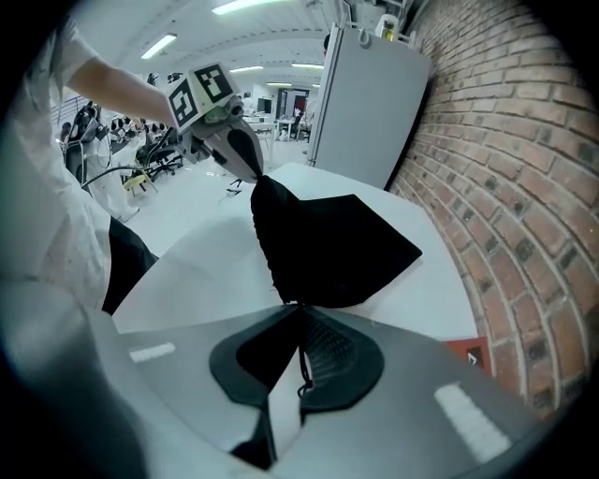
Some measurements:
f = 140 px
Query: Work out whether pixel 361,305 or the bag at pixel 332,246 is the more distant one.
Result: The bag at pixel 332,246.
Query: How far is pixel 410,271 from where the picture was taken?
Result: 23.0 centimetres.
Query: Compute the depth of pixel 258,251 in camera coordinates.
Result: 21.2 centimetres.
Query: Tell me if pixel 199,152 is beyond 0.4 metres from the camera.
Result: No.
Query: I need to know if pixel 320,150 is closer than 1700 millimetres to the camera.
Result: Yes.
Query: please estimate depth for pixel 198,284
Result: 15.6 centimetres.
